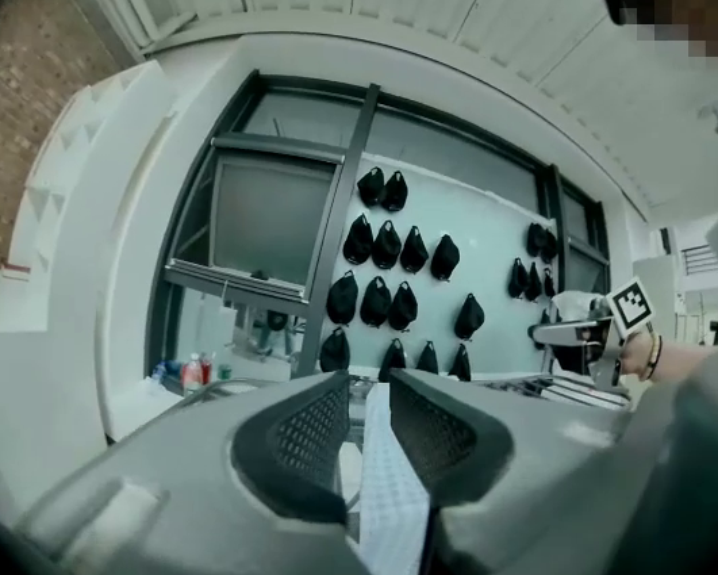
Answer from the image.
Q: Estimate, in the real 3D scene, the distance from point x=234, y=179 to point x=265, y=261. Give it in centimeters.
A: About 58.8 cm, straight-line.
Q: How far back from the lens is point x=522, y=257, in centimeters?
A: Maybe 120.2 cm.
Q: whether point x=265, y=261 is farther from the viewer than point x=404, y=363
A: yep
Q: Judge whether point x=423, y=213 lies more than 280 cm away from the camera.
A: nope
Q: What's the as-the-crow-flies distance from point x=404, y=363 to point x=352, y=84, in centimeters?
A: approx 190.4 cm
Q: In the actual world, point x=542, y=137 is how far from point x=522, y=257, in centimeters?
A: I'd say 105.2 cm.
Q: what depth is point x=234, y=179 at
Give it in centimeters.
A: Roughly 111.3 cm.
